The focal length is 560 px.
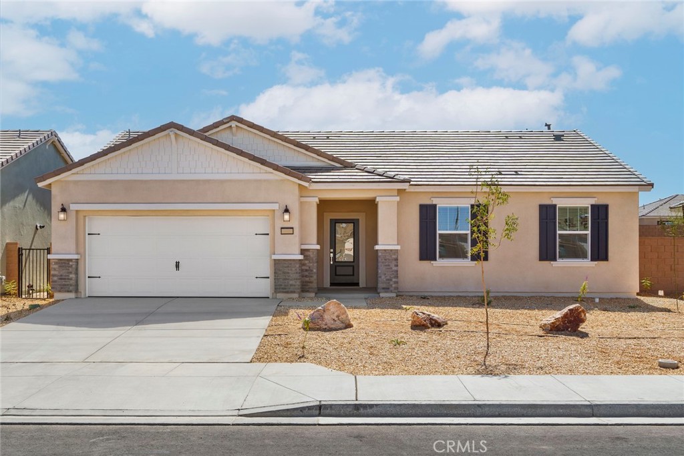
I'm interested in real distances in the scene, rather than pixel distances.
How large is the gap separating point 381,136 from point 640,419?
13373mm

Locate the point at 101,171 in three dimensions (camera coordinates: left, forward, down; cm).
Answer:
(583, 1366, -136)

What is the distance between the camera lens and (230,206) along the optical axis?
44.5 feet

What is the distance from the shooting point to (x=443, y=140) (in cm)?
1798

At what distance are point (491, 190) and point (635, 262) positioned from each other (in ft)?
27.1

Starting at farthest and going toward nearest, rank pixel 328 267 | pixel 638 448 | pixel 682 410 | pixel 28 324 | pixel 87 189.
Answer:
pixel 328 267
pixel 87 189
pixel 28 324
pixel 682 410
pixel 638 448

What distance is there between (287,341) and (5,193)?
1228cm

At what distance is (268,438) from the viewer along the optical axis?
5.51m

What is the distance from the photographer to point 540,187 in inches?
586

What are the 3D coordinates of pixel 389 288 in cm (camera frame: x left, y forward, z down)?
(-121, 1448, 156)

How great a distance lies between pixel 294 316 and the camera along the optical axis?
11.5 metres

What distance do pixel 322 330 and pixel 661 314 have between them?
26.8 feet

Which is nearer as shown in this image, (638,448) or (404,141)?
(638,448)

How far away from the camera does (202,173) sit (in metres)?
13.6

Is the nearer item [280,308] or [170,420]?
[170,420]

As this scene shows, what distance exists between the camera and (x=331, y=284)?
55.4ft

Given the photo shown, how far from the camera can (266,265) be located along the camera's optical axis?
13.8 meters

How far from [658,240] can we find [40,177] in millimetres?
17256

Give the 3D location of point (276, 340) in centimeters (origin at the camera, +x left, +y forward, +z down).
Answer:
(109, 948, 189)

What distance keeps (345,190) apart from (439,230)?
2.74 metres

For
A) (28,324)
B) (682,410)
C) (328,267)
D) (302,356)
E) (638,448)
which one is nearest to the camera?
(638,448)

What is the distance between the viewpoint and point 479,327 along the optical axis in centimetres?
1050

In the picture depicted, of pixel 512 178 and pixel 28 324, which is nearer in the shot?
pixel 28 324
